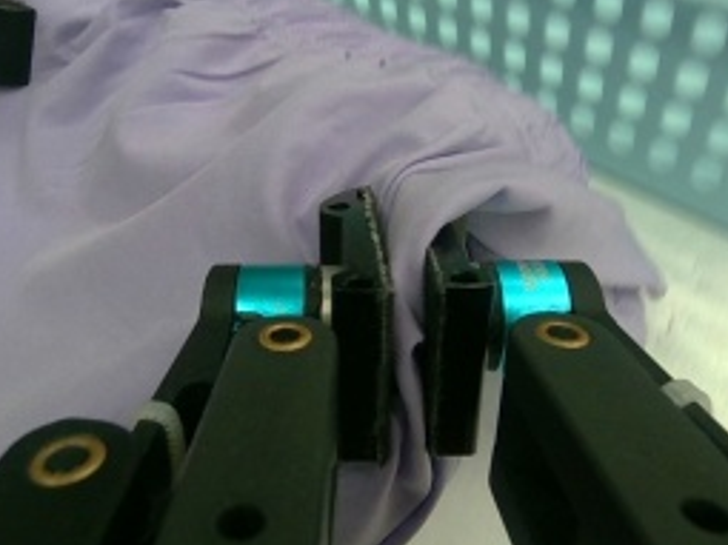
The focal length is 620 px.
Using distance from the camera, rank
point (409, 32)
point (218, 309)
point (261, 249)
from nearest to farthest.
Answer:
point (218, 309)
point (261, 249)
point (409, 32)

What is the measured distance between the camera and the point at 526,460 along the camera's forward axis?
73mm

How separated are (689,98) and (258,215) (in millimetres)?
150

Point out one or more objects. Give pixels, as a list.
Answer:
- fabric (87, 218)

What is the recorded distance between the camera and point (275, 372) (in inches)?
2.63

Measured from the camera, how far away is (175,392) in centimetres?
7.1

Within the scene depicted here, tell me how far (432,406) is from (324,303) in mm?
22

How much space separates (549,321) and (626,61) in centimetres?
15.4

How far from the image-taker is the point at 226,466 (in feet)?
0.177

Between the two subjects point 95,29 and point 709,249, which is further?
point 709,249

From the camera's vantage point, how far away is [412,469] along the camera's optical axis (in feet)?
0.311

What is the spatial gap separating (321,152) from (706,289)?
0.152 meters

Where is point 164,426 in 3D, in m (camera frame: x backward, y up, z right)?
(-0.065, -0.016, -0.021)

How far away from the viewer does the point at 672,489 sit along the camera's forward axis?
0.053 m

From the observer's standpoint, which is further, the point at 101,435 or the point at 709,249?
the point at 709,249

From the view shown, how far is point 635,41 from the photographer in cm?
19.2

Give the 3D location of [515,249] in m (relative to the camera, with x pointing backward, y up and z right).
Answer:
(-0.110, 0.004, 0.026)

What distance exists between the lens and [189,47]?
0.526 feet
